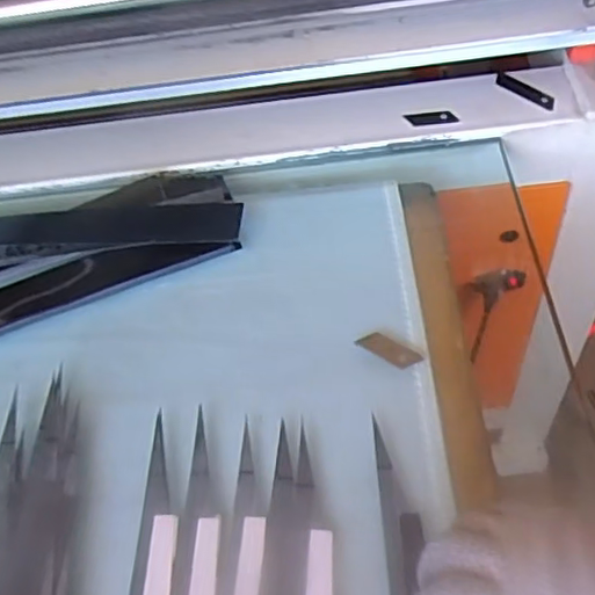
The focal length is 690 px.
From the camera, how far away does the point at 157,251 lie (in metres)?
0.588

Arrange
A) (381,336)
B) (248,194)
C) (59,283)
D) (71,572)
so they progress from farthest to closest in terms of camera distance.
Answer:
1. (248,194)
2. (59,283)
3. (381,336)
4. (71,572)

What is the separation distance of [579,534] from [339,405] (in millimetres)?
190

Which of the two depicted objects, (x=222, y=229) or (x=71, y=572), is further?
(x=222, y=229)

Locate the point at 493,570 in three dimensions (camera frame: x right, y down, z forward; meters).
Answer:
(0.097, 0.135, 0.342)

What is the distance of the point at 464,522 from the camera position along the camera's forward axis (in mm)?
373

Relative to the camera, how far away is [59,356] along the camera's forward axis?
1.819ft

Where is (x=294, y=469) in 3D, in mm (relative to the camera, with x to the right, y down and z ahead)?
(-2, 116, 465)

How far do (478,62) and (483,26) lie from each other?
8.7 centimetres

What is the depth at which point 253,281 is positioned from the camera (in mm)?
572

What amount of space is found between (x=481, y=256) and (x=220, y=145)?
312 mm

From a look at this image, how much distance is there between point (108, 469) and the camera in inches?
19.13

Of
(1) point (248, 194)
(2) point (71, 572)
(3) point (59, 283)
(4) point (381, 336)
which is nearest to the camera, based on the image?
(2) point (71, 572)

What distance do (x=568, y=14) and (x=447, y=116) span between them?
14.4 cm

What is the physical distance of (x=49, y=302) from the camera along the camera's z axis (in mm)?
586

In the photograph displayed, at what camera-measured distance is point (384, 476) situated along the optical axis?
0.454 metres

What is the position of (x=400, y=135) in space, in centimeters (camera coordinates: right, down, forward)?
(9.5, -15.0, 63.3)

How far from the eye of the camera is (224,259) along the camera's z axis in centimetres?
58.2

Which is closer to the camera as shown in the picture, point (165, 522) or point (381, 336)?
point (165, 522)

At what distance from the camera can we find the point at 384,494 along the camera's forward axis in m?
0.448

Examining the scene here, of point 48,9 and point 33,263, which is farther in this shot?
point 33,263

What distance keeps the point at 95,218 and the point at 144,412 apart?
0.656 ft

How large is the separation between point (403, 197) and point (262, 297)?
6.20 inches
